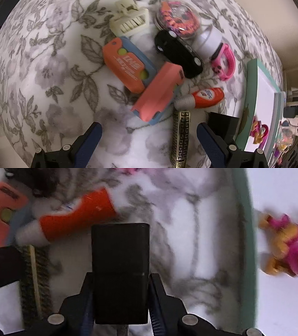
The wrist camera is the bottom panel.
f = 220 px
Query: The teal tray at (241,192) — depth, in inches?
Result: approximately 5in
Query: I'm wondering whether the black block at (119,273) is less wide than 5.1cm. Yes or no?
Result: yes
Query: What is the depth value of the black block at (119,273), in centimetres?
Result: approximately 10cm
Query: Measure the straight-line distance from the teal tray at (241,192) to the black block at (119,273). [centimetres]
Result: approximately 10cm
